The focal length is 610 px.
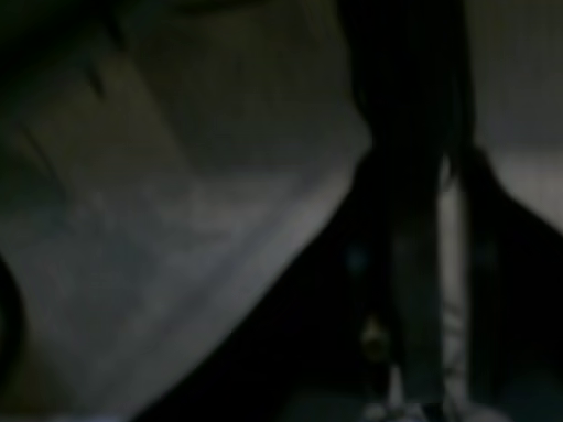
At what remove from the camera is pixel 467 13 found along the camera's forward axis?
56.1 centimetres

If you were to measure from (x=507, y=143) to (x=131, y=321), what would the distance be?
0.688 m

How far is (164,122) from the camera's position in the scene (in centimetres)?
76.8

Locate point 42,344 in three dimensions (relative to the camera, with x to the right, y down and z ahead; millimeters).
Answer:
(-394, 232, 1176)

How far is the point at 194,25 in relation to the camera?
0.662 metres

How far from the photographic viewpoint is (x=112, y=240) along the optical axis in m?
0.941

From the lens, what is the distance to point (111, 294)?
103.0cm

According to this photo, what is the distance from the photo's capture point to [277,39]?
64.1cm

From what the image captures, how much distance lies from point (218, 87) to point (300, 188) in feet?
0.504

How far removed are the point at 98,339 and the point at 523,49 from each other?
33.91 inches

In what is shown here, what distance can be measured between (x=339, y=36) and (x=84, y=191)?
43.8cm

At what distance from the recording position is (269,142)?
73.7cm

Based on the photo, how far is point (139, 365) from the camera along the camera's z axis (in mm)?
1153

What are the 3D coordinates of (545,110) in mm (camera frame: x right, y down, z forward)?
(278, -109, 601)

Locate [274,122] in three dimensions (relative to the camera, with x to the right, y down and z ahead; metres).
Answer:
(-0.003, -0.099, 0.714)

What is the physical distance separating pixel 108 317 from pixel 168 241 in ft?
0.790

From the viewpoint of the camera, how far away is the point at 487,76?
597 millimetres
